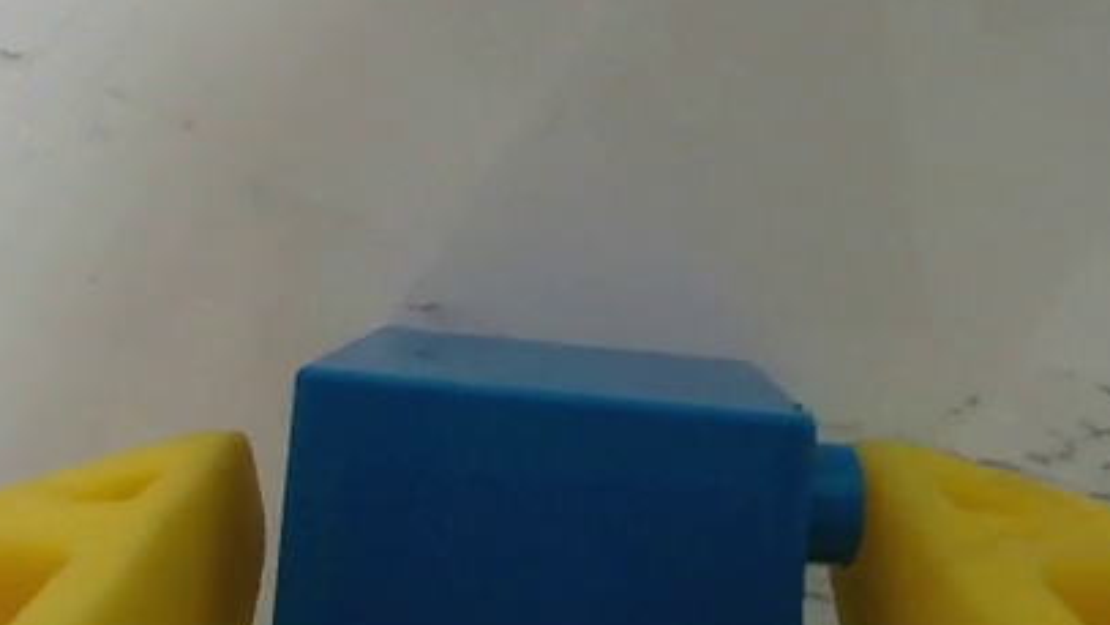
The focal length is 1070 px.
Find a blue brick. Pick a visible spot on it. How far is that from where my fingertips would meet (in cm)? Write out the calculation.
Where the fingertips would meet: pixel (547, 492), depth ≈ 9.5 cm
Blue brick: pixel (544, 544), depth ≈ 7.9 cm
Ahead = object depth - fingertip depth = 7.9 - 9.5 = -1.6 cm
Right of the fingertips ≈ 0.0 cm
Down from the fingertips ≈ -0.1 cm
Straight-line distance = √(ahead² + right² + down²) = √((-1.6)² + 0.0² + (-0.1)²) = 1.6 cm
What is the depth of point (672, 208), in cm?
10.9
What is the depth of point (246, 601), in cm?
9.1
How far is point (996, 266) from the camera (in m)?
0.11
